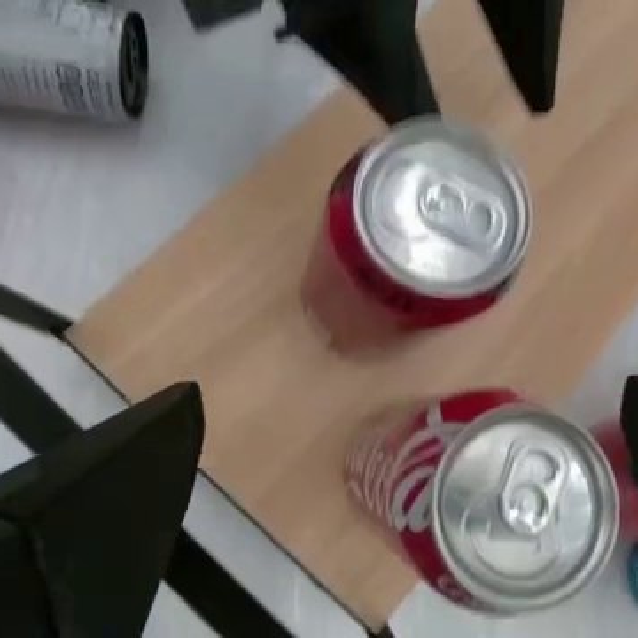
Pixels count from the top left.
Question: Before grasping the Coca-Cola can seen at [511, 505], what lateral and vertical alignment move is needed? A rough figure will do. Answer in a sentence.
Answer: 31 mm to the right and 46 mm down should do it.

Question: How far in front of the tool tip does the Coca-Cola can seen at [511, 505] sit along the gripper's axis, ignoring sideways offset? A rough figure will do. Tell me briefly.
Answer: Still 32 mm.

